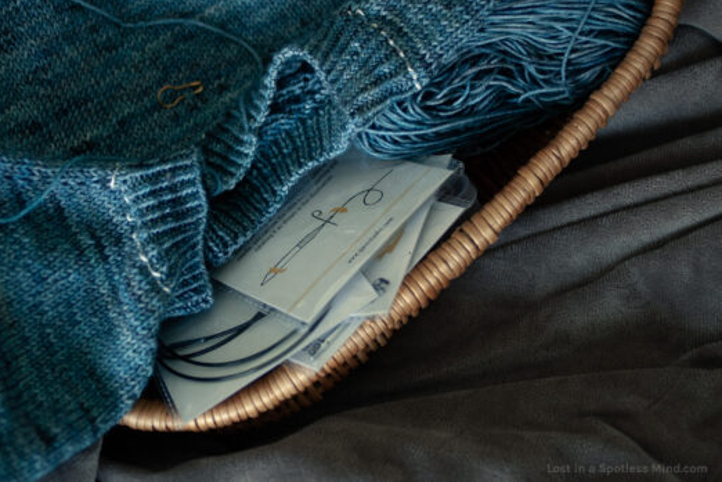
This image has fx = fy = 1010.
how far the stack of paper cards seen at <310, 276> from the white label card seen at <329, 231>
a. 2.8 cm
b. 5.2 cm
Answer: a
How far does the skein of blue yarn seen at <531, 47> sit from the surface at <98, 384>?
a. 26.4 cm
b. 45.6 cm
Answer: a
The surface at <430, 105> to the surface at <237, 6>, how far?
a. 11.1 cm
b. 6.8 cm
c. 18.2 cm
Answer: a
